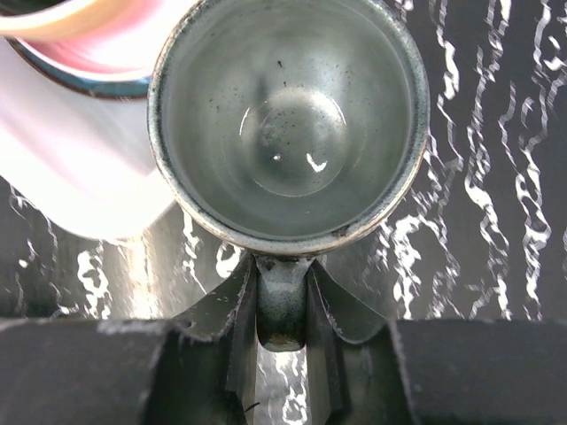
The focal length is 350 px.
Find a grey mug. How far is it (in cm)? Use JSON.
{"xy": [288, 105], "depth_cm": 13.5}
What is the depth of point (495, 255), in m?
0.36
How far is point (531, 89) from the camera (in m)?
0.35
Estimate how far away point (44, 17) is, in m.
0.19
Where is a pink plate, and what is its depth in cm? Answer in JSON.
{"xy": [119, 52], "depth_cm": 25.1}
